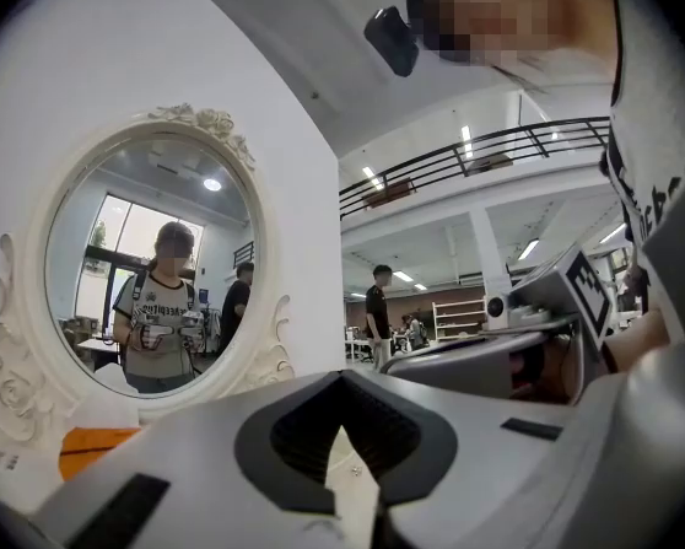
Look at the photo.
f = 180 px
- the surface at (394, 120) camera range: 272.0 centimeters.
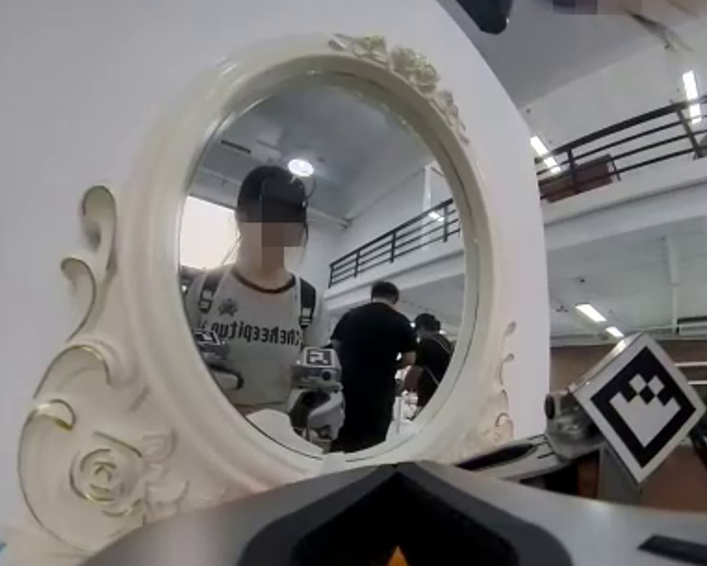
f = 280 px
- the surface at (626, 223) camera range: 186.6 centimeters.
